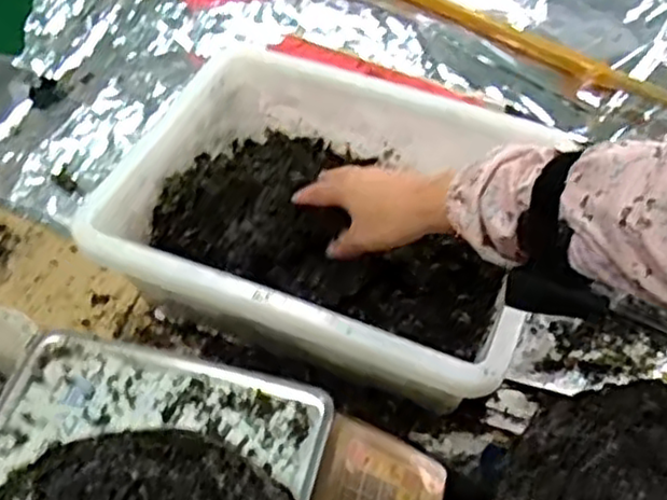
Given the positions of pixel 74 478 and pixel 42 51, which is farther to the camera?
pixel 42 51

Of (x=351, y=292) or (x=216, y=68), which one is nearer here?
(x=351, y=292)

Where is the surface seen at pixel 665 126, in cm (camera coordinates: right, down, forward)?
(38.2, -14.2, 86.0)

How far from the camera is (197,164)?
0.743m

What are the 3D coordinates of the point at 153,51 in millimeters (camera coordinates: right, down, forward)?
(-226, -250, 956)

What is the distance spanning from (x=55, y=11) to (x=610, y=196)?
2.872 ft

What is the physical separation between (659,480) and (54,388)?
412 mm

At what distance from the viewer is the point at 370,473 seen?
56.1 centimetres

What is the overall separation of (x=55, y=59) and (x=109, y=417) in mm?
611

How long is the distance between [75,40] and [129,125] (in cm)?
20.4

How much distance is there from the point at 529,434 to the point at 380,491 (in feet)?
0.432

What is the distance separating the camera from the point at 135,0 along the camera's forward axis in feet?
3.263

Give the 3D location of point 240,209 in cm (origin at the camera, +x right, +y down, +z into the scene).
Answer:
(-8.2, -3.6, 67.1)

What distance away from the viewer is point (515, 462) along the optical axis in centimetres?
47.2

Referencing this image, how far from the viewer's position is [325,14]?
95.5 cm

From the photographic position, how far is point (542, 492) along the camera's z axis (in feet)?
1.495

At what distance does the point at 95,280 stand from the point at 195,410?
9.65 inches

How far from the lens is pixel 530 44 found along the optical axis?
0.897 m

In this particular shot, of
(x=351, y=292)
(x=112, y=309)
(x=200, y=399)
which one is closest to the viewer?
(x=200, y=399)

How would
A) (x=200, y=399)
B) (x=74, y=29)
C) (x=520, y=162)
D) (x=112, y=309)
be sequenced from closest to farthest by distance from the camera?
1. (x=520, y=162)
2. (x=200, y=399)
3. (x=112, y=309)
4. (x=74, y=29)

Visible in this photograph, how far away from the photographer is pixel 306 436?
523 mm

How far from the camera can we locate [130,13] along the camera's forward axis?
0.984 meters

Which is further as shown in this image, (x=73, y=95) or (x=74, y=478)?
(x=73, y=95)
